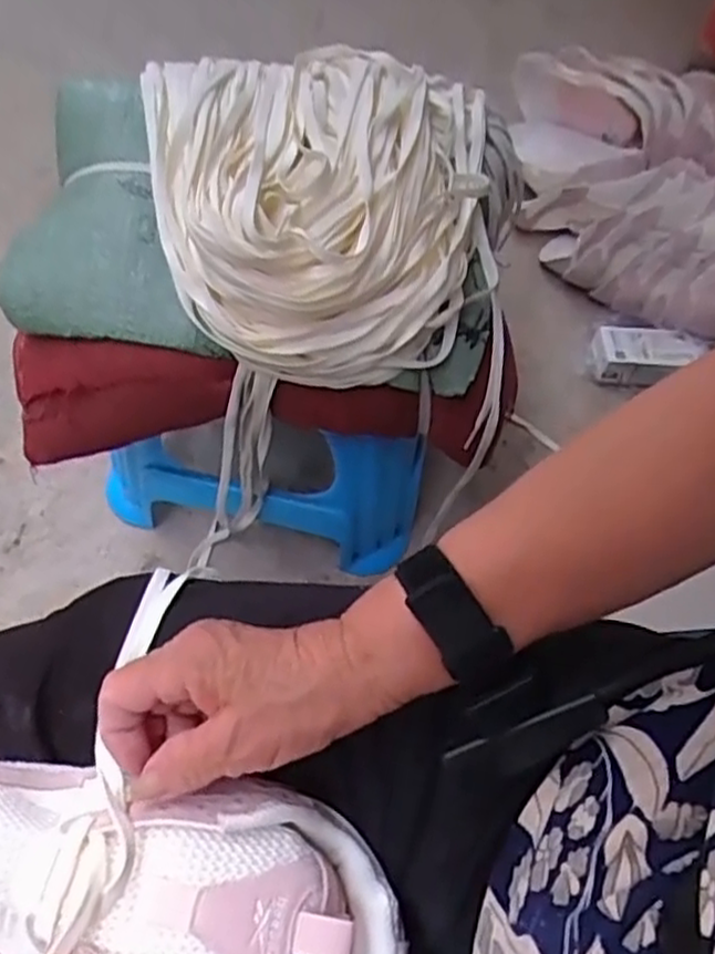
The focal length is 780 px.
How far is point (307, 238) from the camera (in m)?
0.520
